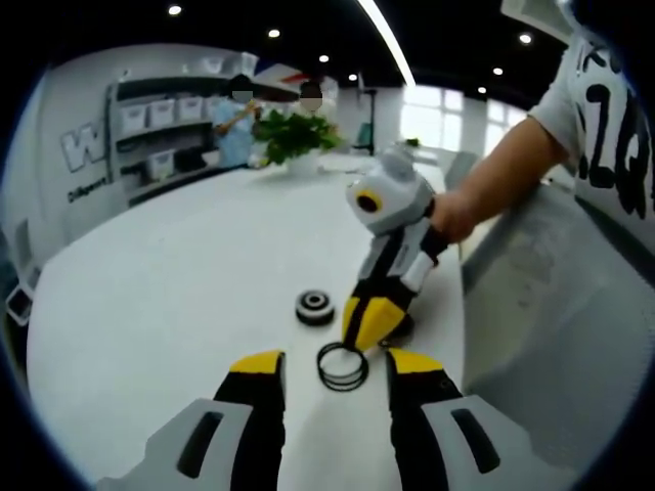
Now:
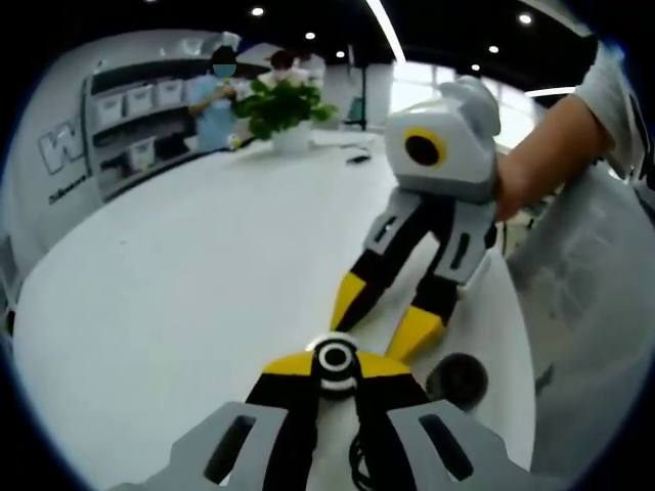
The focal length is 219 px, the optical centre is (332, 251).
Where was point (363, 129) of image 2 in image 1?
[371, 153]
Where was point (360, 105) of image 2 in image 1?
[369, 131]
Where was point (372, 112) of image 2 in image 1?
[380, 136]
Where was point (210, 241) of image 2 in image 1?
[238, 241]
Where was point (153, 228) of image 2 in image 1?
[187, 230]
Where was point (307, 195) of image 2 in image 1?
[312, 213]
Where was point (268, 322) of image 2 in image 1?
[278, 287]
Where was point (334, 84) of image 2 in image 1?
[345, 107]
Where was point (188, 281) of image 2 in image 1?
[224, 264]
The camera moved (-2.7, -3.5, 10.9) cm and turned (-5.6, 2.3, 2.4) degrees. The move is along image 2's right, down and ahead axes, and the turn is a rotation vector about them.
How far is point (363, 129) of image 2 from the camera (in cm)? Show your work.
Same point in image 1: (371, 153)
Lens distortion: too large to triangulate
Depth ≈ 182.6 cm
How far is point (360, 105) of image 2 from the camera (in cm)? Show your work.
Same point in image 1: (369, 131)
Lens distortion: too large to triangulate
Depth ≈ 165.5 cm
